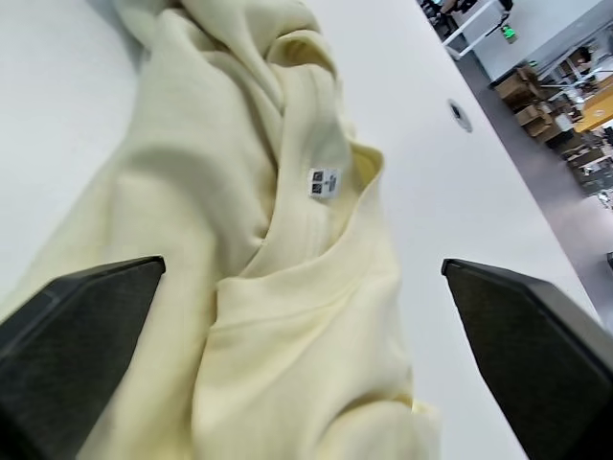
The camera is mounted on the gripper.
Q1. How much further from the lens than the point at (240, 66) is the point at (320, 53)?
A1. Depth difference is 3.3 cm.

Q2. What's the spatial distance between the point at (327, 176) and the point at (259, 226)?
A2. My estimate is 5.5 cm.

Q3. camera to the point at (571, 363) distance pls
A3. That's 5.3 cm.

